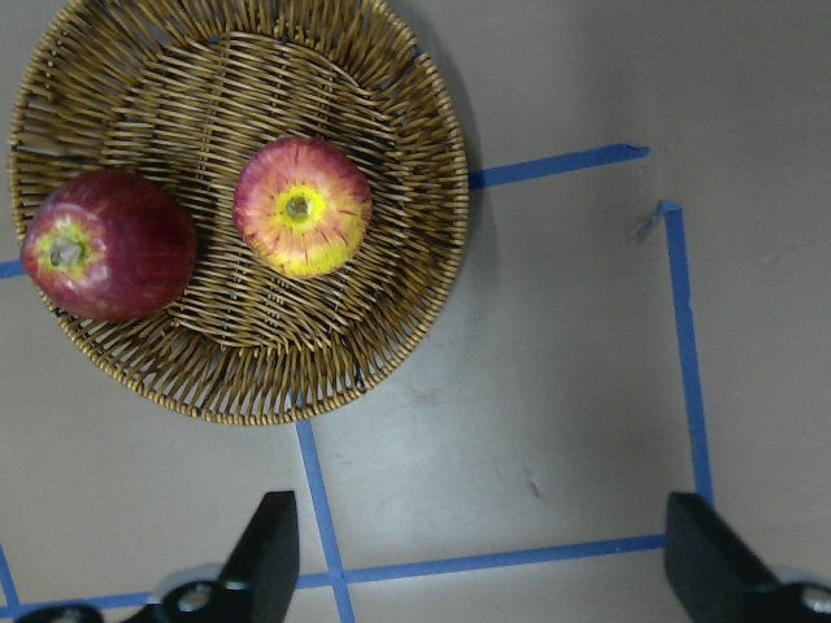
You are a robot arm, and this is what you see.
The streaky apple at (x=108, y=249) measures 3.0 inches across.
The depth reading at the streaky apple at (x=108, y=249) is 11.4 inches.
